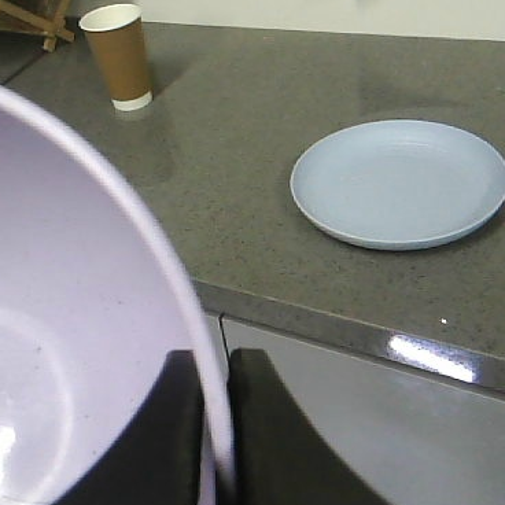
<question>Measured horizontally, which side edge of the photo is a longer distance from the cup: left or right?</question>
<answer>Right.</answer>
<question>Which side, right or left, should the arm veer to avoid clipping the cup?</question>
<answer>Right.</answer>
